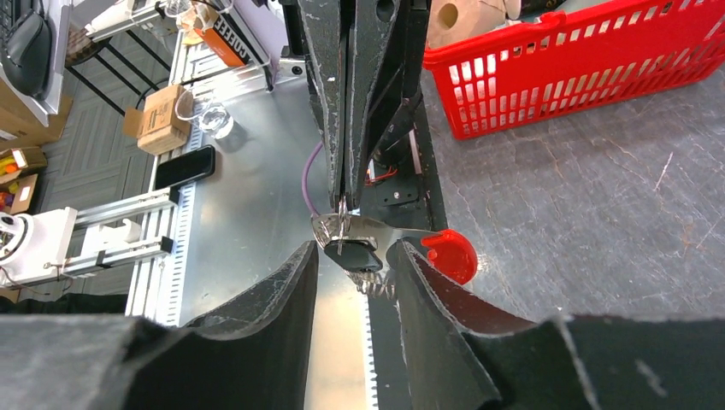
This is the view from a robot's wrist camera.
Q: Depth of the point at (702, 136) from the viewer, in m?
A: Roughly 0.527 m.
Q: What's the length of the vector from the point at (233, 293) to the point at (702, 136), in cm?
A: Roughly 76.9 cm.
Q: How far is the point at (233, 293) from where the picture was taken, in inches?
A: Roughly 25.4 in.
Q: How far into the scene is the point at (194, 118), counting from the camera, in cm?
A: Roughly 83.3 cm.
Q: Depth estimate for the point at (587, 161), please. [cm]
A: Roughly 56.0 cm.
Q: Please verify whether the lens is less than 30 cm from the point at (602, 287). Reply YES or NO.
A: NO.
